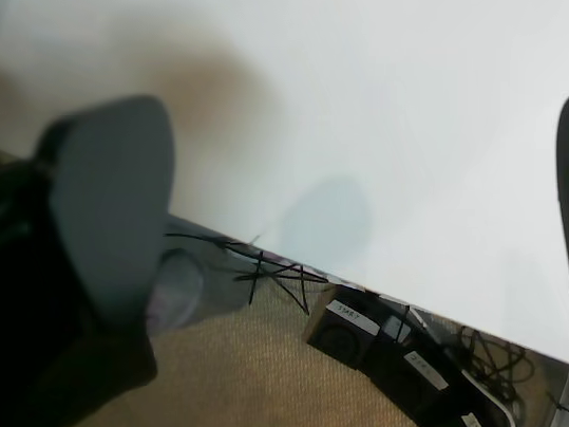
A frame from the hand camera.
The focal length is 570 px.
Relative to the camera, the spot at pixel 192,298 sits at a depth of 97.4cm.
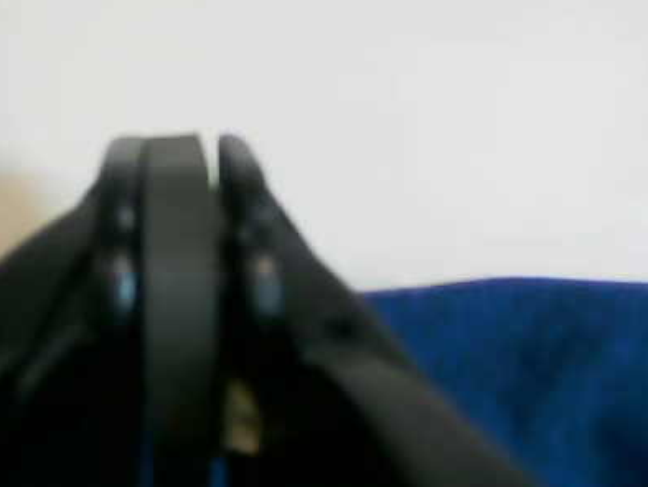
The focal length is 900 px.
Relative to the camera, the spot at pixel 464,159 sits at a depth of 16.6cm.
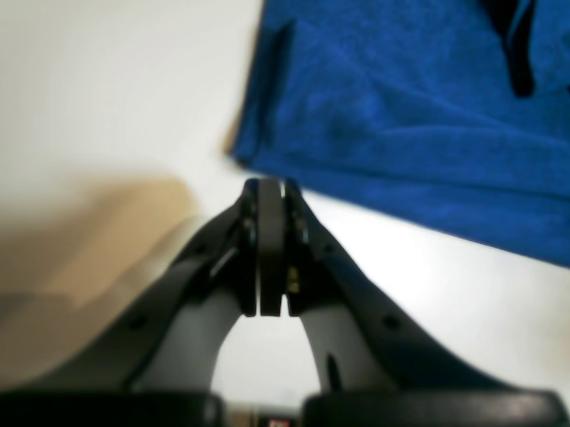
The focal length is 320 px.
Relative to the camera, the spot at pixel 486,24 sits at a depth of 20.2cm.
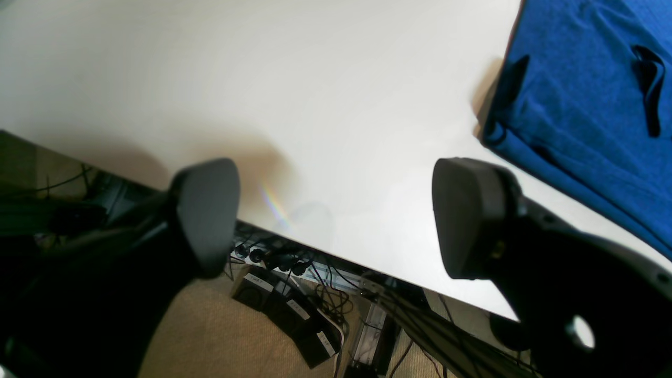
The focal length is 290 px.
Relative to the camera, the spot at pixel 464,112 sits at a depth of 20.9cm.
